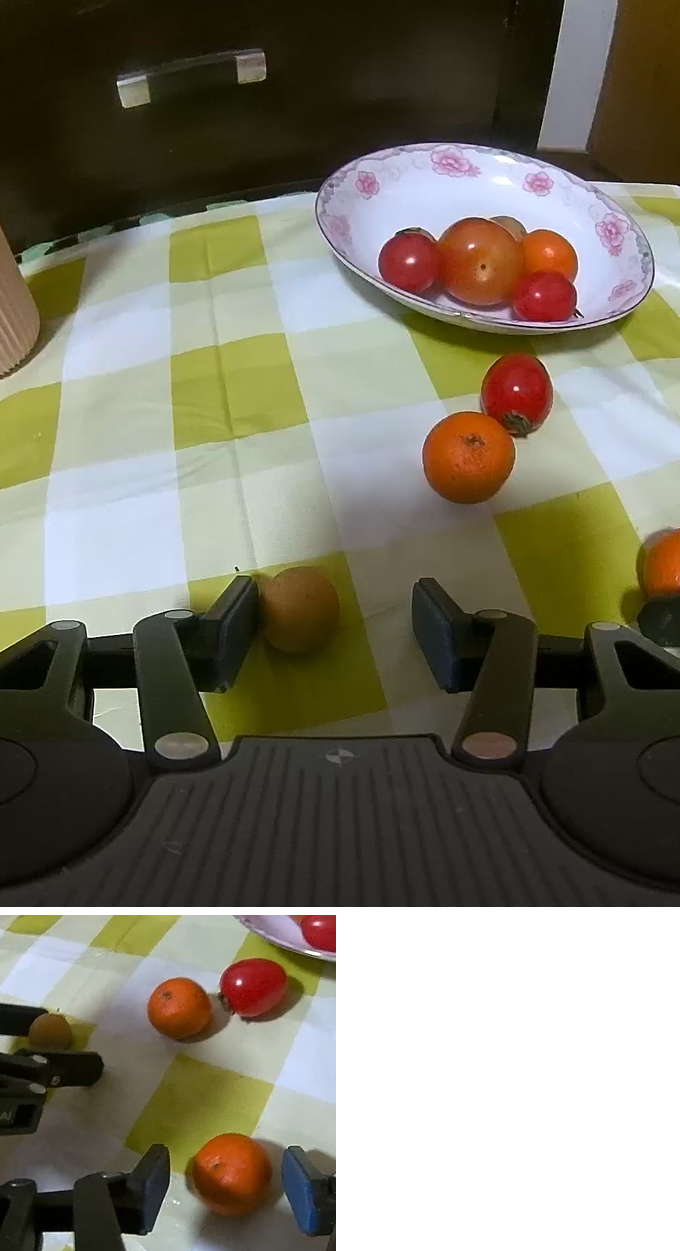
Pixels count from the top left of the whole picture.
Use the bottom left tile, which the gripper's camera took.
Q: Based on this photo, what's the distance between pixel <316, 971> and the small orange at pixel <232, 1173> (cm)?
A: It's about 13.6 cm.
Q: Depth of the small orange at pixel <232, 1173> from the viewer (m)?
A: About 0.140 m.
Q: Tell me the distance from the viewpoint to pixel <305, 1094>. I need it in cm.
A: Roughly 18.6 cm.
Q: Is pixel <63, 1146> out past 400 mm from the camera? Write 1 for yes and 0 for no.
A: 0
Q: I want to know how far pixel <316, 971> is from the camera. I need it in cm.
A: About 21.7 cm from the camera.
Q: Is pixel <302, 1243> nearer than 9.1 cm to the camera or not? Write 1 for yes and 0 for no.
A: 0
